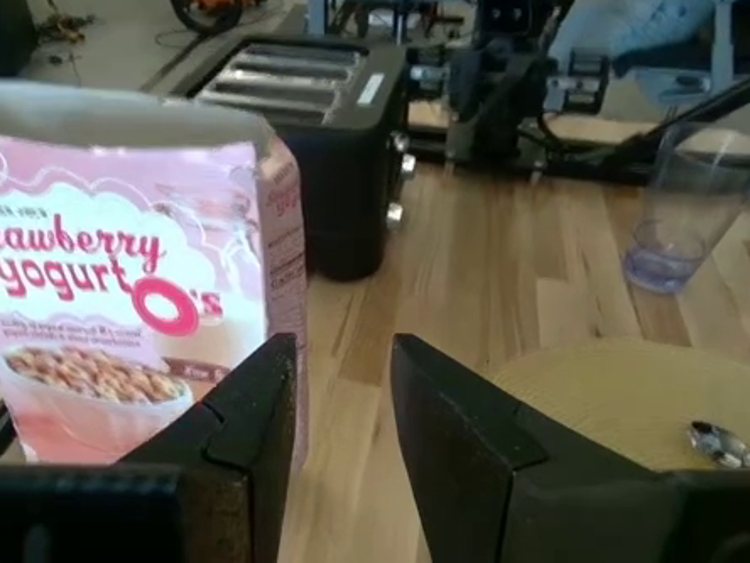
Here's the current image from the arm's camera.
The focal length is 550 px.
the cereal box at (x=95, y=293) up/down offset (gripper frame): 0.060 m down
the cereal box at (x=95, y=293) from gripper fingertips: 0.219 m
